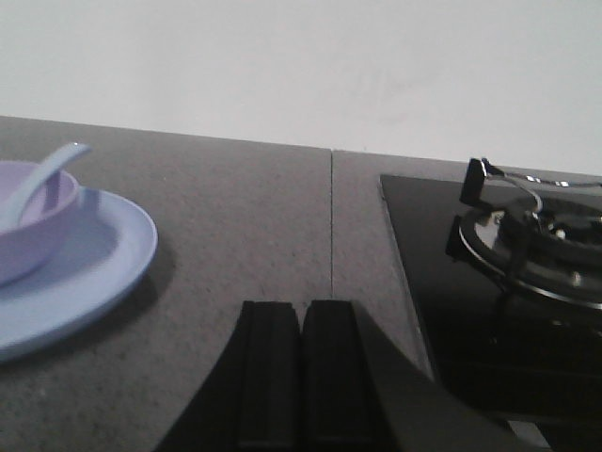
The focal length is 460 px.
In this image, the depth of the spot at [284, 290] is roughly 34.7 cm.
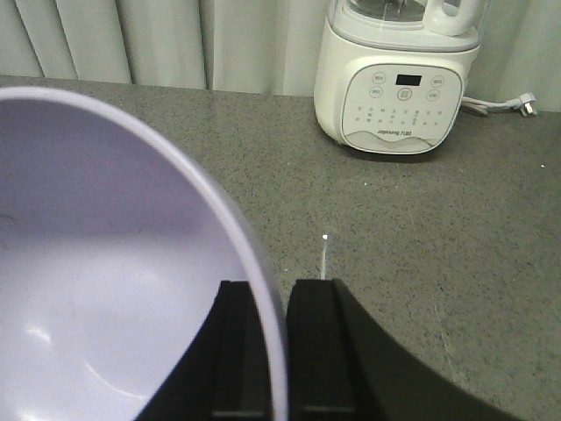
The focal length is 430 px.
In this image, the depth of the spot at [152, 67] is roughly 76.0 cm.
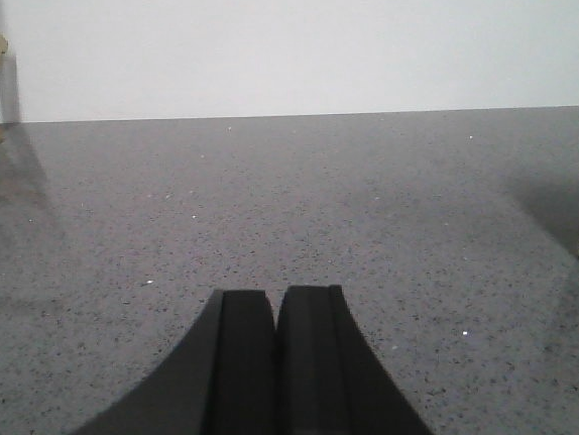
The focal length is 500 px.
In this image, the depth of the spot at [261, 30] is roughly 63.4 cm.
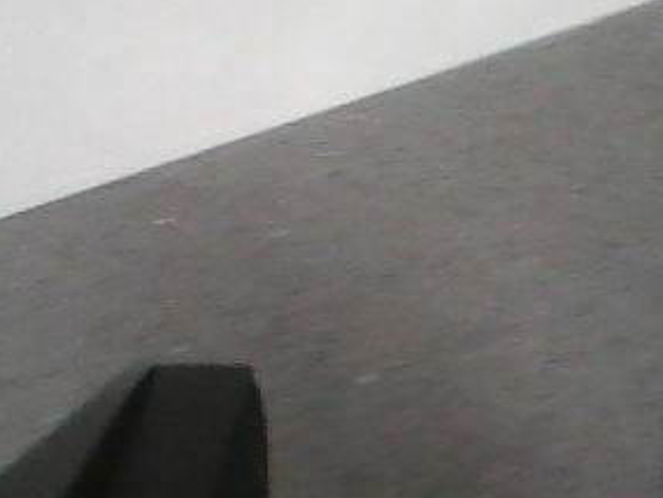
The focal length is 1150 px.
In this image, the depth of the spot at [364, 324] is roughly 47.5 cm.
